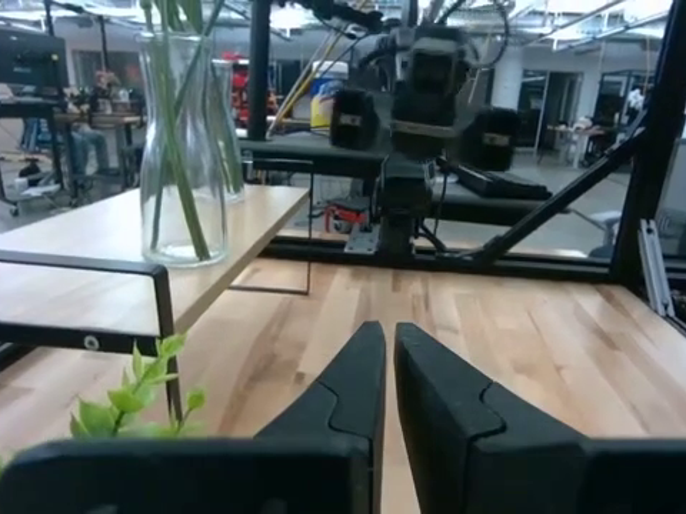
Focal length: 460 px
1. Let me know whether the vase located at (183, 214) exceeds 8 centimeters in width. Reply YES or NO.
NO
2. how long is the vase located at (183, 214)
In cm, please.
That's around 15.5 centimeters.
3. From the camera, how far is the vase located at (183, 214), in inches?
About 12.8 inches.
